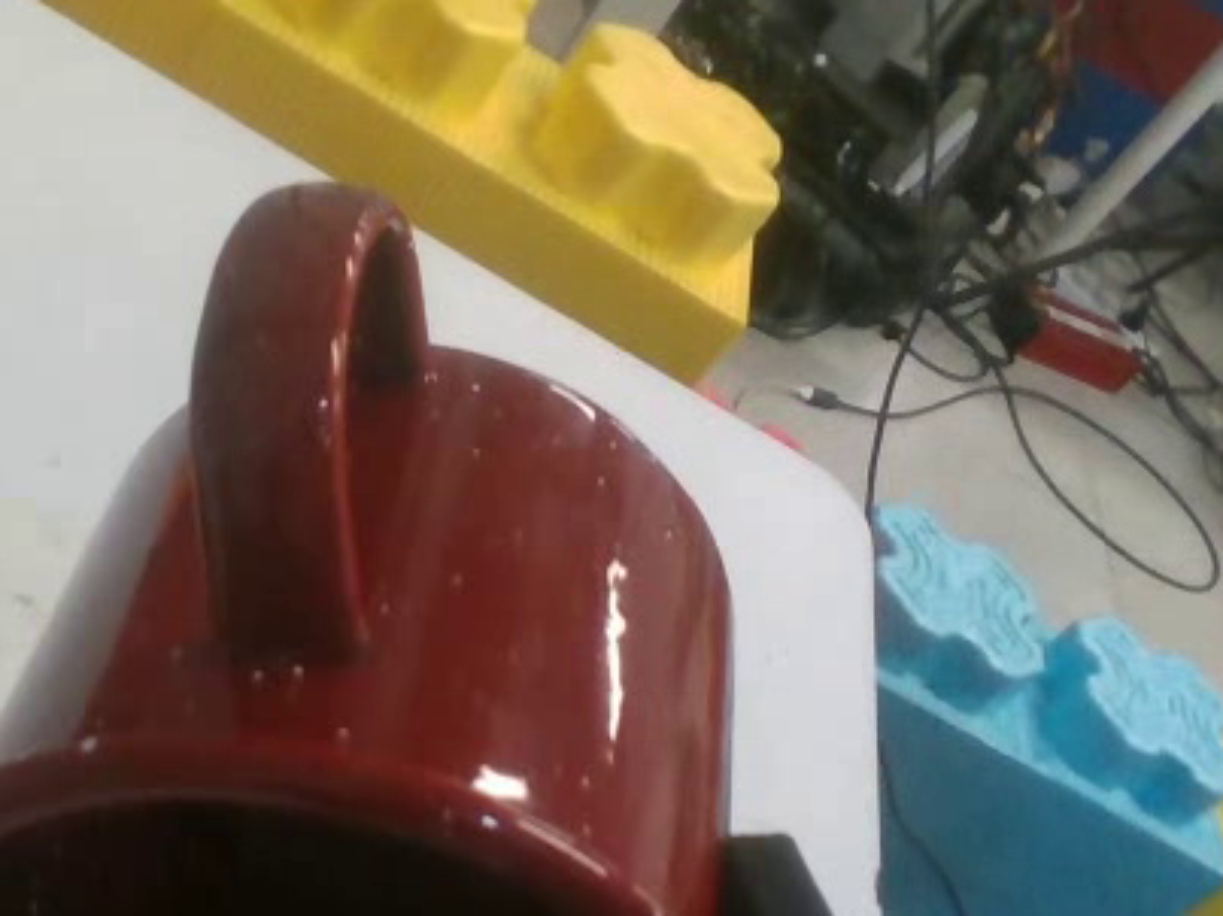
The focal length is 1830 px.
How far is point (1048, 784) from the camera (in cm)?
108.6
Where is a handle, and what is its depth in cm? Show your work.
Pixel: (311, 316)
Opposite edges: (245, 661), (346, 189)
Size in pixels = √((346 - 245)² + (661 - 189)²) = 483 px
Physical size ≈ 3.9 cm
Depth = focal length · physical size / size in pixels = 1830 · 3.9 / 483 = 14.8 cm
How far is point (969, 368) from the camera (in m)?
2.30
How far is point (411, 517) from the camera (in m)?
0.17
